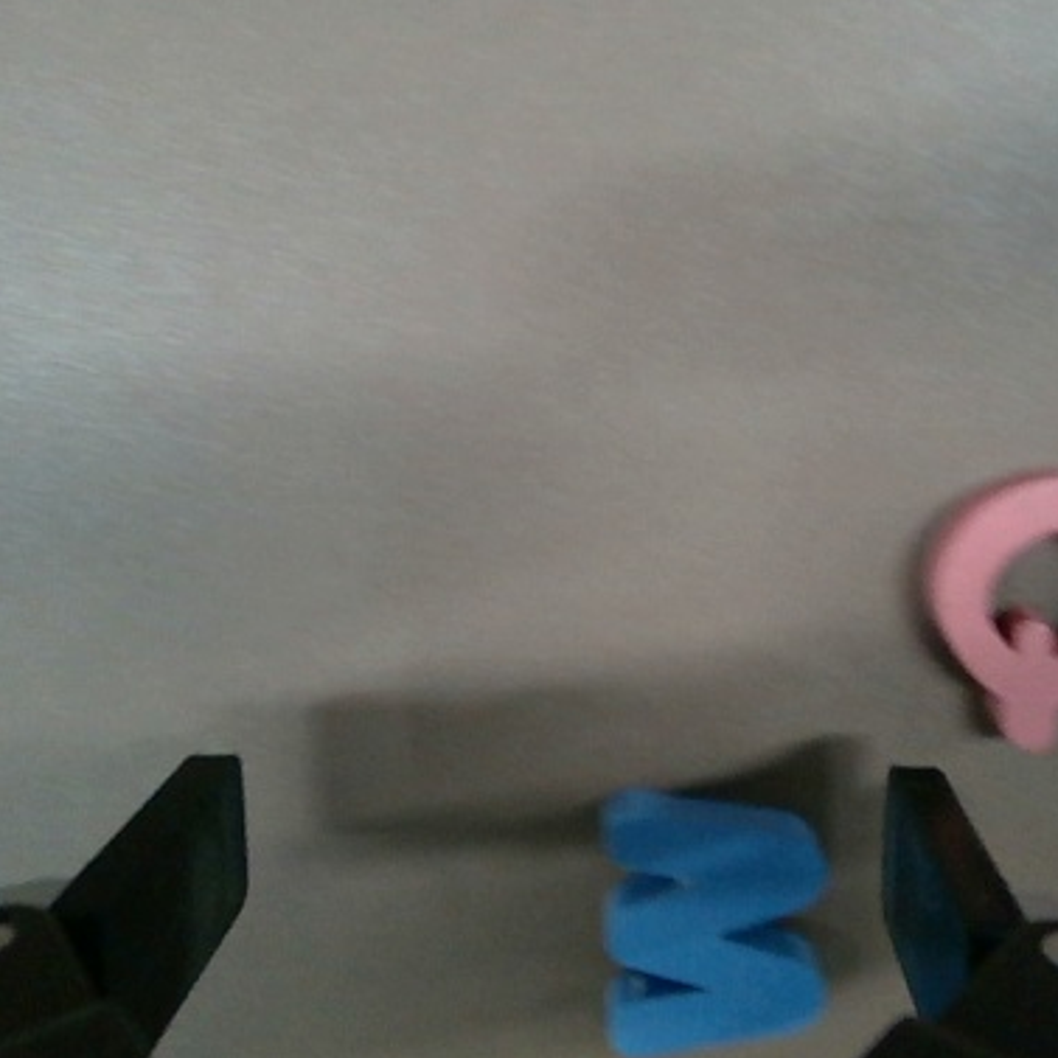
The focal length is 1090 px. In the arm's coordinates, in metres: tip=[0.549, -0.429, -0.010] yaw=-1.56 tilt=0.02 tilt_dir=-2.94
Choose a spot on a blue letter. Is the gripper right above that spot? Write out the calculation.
Blue letter: at (708, 924)
Spot straight below the gripper: (566, 818)
Gap right in the image ≈ 0.021 m
Gap up in the image ≈ -0.011 m
Image right, in the arm's axes = (cos(yaw), sin(yaw)) = (cos(-1.56), sin(-1.56)) = (0.011, -1.000)
Image up, in the arm's axes = (-sin(yaw), cos(yaw)) = (1.000, 0.011)
Move = gap right × image right + gap up × image up = 0.021 × (0.011, -1.000) + (-0.011) × (1.000, 0.011) = (-0.011, -0.021) m
New position = tip + move = (0.549, -0.429) + (-0.011, -0.021) = (0.538, -0.450) m
Length of the move = √((-0.011)² + (-0.021)²) = 0.024 m
Lined up (within 0.02 m)? 0.024 ≥ 0.02, so no
